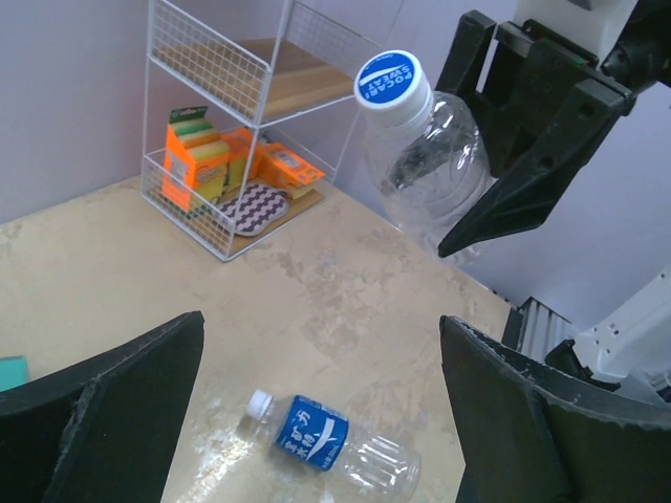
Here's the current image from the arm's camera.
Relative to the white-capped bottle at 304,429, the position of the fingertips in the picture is higher.
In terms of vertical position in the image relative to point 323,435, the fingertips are further up.
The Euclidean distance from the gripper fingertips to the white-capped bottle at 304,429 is 346 mm.
